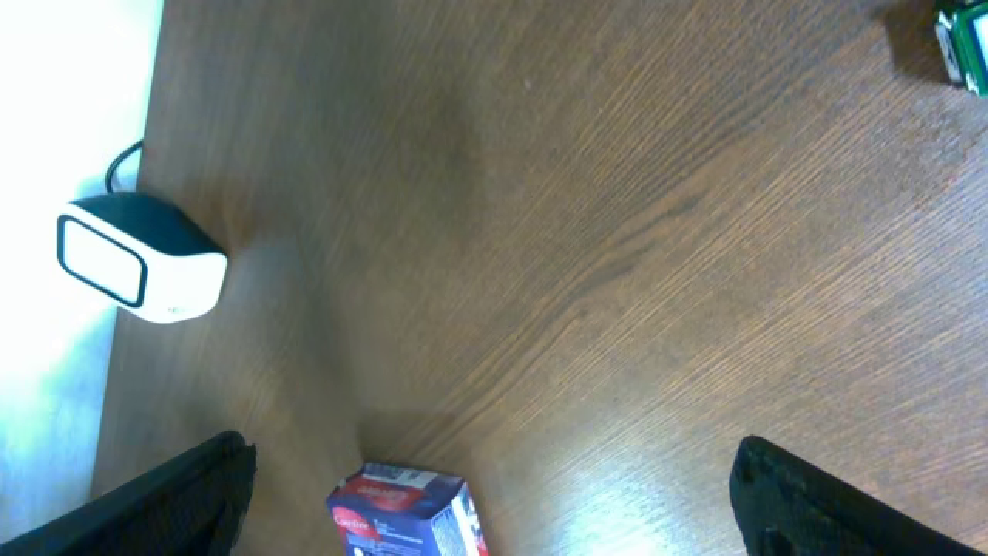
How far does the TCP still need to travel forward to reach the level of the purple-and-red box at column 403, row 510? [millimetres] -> 213 millimetres
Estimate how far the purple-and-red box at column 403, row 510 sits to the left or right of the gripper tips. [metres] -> Left: 0.070 metres
